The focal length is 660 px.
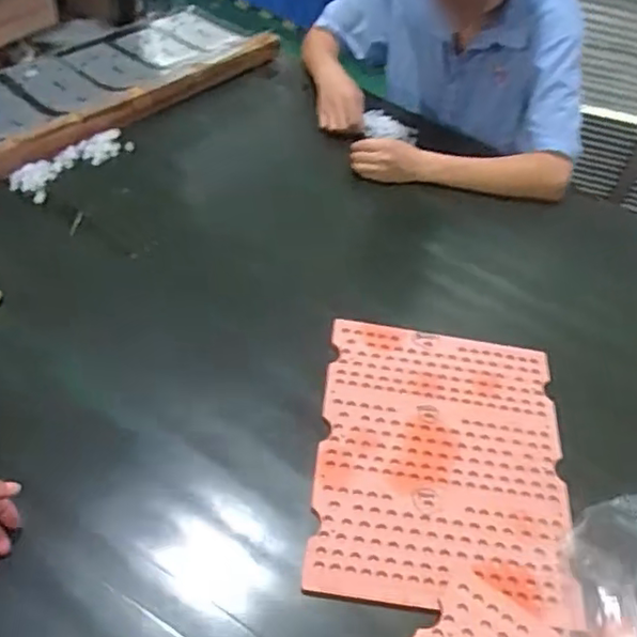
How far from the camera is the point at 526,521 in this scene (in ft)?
2.321

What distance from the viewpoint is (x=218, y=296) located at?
2.999ft

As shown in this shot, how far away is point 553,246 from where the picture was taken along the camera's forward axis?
1048 millimetres

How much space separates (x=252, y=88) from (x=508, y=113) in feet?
1.602

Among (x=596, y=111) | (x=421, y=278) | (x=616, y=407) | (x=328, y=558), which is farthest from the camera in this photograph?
(x=596, y=111)

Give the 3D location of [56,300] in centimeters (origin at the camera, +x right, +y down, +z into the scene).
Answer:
(-34.0, -2.2, 86.8)

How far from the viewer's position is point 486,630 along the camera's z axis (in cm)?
61.2

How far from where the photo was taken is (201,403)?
0.768m

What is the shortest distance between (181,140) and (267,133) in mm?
164

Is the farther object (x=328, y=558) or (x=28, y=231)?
(x=28, y=231)

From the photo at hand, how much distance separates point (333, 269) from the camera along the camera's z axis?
3.219 ft

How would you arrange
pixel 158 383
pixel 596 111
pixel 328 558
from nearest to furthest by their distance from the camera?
1. pixel 328 558
2. pixel 158 383
3. pixel 596 111

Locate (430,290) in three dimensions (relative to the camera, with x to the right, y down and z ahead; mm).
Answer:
(166, -41, 985)

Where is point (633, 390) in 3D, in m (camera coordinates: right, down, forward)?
(0.426, 0.098, 0.886)

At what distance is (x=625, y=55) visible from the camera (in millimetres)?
1900

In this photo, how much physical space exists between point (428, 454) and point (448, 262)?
370mm

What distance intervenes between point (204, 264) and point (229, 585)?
0.466 metres

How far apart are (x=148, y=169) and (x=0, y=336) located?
400 mm

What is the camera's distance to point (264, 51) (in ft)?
4.342

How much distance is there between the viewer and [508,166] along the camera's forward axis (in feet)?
3.601

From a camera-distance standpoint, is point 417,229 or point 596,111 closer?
point 417,229

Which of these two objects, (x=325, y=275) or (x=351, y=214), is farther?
(x=351, y=214)

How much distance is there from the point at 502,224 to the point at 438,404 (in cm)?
41.3
